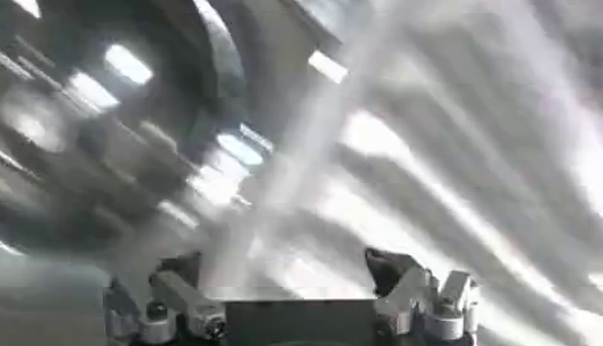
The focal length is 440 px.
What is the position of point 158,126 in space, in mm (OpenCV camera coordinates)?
(-225, -72, 668)

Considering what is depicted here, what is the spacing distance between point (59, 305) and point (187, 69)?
0.40 meters

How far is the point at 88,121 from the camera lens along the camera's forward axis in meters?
0.62

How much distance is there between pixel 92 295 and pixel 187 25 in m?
0.43

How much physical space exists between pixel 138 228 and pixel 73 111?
20.2cm

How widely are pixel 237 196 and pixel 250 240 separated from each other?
0.08m

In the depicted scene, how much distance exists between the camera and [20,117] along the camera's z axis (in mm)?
586

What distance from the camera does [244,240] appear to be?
749 mm

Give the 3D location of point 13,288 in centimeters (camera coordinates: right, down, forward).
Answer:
(-40.9, 16.5, 59.0)

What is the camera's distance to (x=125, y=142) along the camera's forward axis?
649 millimetres

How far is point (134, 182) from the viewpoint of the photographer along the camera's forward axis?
26.11 inches

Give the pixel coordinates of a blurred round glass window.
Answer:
(52, 105)

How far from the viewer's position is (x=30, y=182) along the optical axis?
1.983 ft

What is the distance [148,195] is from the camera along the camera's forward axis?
0.67 meters

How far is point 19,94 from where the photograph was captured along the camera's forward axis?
583 mm
